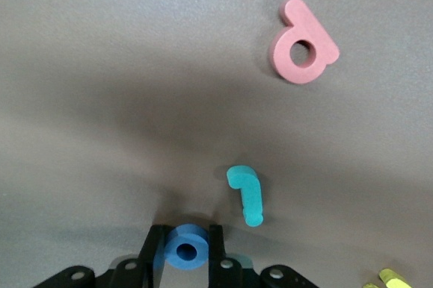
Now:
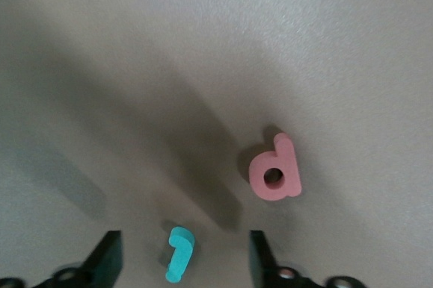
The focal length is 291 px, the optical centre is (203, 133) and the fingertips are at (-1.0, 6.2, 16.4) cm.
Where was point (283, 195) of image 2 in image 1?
[322, 66]
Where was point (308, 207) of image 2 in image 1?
[356, 68]
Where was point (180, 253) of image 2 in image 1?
[248, 191]
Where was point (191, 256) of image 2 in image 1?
[260, 188]
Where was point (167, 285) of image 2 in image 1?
[254, 231]
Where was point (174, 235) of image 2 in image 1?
[232, 176]
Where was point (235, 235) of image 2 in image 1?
[293, 142]
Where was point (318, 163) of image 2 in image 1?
[342, 11]
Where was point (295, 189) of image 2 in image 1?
[332, 52]
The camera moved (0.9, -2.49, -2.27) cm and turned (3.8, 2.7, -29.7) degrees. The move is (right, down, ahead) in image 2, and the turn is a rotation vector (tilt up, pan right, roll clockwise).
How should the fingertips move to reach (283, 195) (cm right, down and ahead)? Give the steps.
In image 1: (322, 66)
Lens distortion: small
Corrected for the turn = (322, 66) rotated by (-3.8, -2.7, 29.7) degrees = (318, 149)
Parallax in y = 149 - 195 = -46 px
Pixels from centre = 149 - 133 = 16 px
Depth = (focal length × move down - pixels from centre × move ahead) / parallax = (291 × (-2.49) - 16 × (-2.27)) / (-46) = (-724.59 - (-36.32)) / (-46) = -688.27 / (-46) = 15.0 cm
Right of the camera = (x - centre x) × depth / focal length = (283 - 203) × 15.0 / 291 = 4.1 cm
Down from the camera = (y - centre y) × depth / focal length = (195 - 133) × 15.0 / 291 = 3.2 cm
Offset = (right, down, depth) - fingertips = (4.1, 3.2, 15.0) - (-1.0, 6.2, 16.4) = (5.1, -3.0, -1.4) cm
Between the fingers? no
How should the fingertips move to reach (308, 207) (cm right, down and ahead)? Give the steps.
In image 1: (356, 68)
Lens distortion: small
Corrected for the turn = (356, 68) rotated by (-3.8, -2.7, 29.7) degrees = (346, 167)
Parallax in y = 167 - 207 = -40 px
Pixels from centre = 167 - 133 = 34 px
Depth = (focal length × move down - pixels from centre × move ahead) / parallax = (291 × (-2.49) - 34 × (-2.27)) / (-40) = (-724.59 - (-77.18)) / (-40) = -647.41 / (-40) = 16.2 cm
Right of the camera = (x - centre x) × depth / focal length = (308 - 203) × 16.2 / 291 = 5.8 cm
Down from the camera = (y - centre y) × depth / focal length = (207 - 133) × 16.2 / 291 = 4.1 cm
Offset = (right, down, depth) - fingertips = (5.8, 4.1, 16.2) - (-1.0, 6.2, 16.4) = (6.8, -2.1, -0.2) cm
Between the fingers? no
